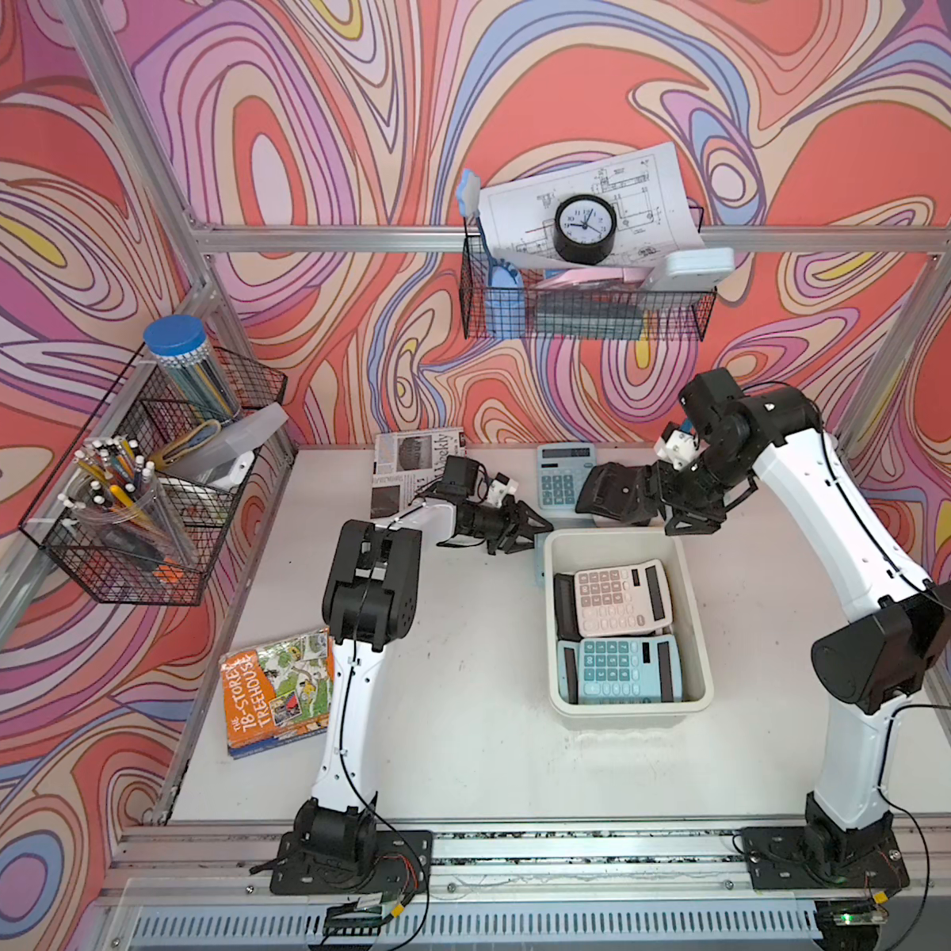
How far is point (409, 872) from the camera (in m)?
0.735
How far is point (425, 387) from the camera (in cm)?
115.2
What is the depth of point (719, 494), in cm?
68.7
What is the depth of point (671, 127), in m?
0.823
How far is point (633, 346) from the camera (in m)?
1.100
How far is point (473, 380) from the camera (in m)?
1.144
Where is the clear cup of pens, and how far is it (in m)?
(113, 487), 0.572 m
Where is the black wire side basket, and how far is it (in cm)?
(141, 506), 62.4 cm
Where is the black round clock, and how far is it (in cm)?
(586, 225), 80.0 cm
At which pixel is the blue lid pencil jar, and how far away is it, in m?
(180, 343), 0.703 m
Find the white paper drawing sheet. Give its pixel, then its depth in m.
(631, 208), 0.846 m
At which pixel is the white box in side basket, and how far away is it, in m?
(224, 461), 0.736 m
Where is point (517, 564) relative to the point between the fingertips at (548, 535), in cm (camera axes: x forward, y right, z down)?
-1.2, -5.4, 5.2
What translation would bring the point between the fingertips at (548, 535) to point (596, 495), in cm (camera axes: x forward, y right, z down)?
2.4, 9.0, -7.2
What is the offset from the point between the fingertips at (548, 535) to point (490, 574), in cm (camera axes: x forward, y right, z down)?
-2.7, -10.2, 6.8
